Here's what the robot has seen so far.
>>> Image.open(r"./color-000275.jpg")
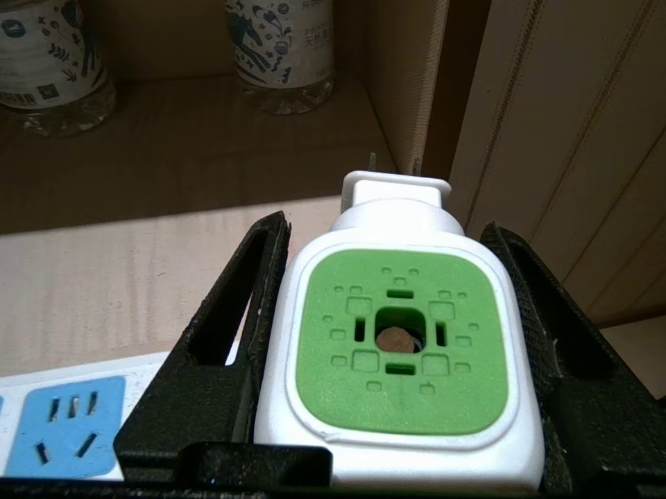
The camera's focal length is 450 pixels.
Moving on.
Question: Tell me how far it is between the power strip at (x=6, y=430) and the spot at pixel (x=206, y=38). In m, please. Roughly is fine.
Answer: 0.29

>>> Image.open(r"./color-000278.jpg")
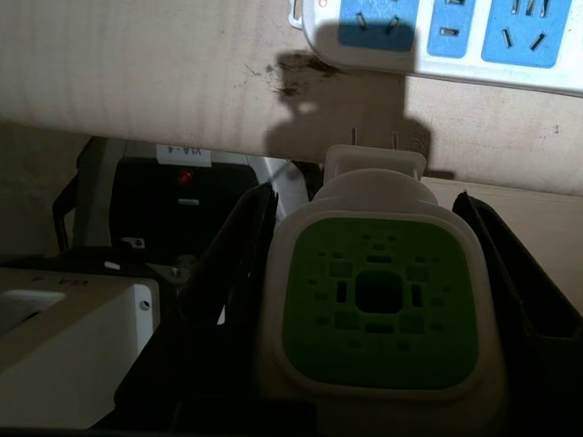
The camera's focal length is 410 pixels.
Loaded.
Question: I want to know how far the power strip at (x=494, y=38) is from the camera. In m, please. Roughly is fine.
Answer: 0.18

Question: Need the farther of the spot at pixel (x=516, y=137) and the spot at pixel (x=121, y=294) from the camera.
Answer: spot at pixel (x=121, y=294)

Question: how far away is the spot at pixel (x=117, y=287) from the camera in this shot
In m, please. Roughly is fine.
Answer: 0.38

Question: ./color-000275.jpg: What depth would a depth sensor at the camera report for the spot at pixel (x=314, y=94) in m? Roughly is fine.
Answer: 0.32

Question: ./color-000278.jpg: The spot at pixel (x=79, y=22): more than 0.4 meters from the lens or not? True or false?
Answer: False

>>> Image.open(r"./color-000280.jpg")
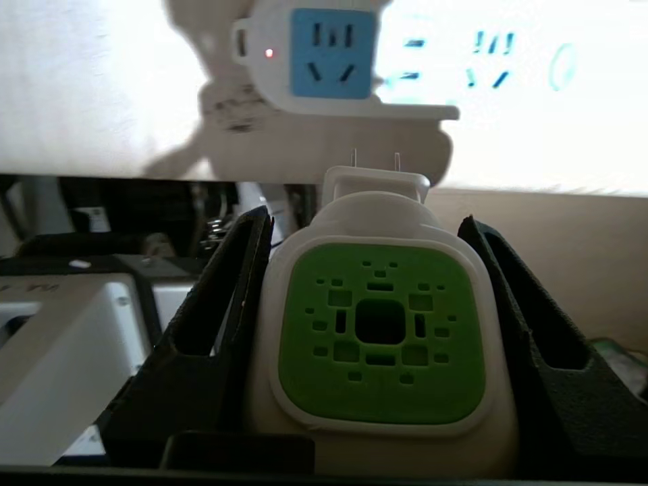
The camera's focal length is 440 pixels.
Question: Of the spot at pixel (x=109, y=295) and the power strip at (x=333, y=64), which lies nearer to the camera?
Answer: power strip at (x=333, y=64)

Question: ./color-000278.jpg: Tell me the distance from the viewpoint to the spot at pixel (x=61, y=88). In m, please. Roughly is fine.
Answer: 0.25

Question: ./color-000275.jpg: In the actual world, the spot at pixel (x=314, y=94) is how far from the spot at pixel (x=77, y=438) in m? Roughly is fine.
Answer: 0.25

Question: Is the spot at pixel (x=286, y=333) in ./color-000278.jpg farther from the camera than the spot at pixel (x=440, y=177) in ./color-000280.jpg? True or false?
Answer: False

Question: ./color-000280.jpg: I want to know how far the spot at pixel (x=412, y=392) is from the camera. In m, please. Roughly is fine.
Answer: 0.08

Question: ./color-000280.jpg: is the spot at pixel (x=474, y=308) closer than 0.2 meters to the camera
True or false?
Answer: True

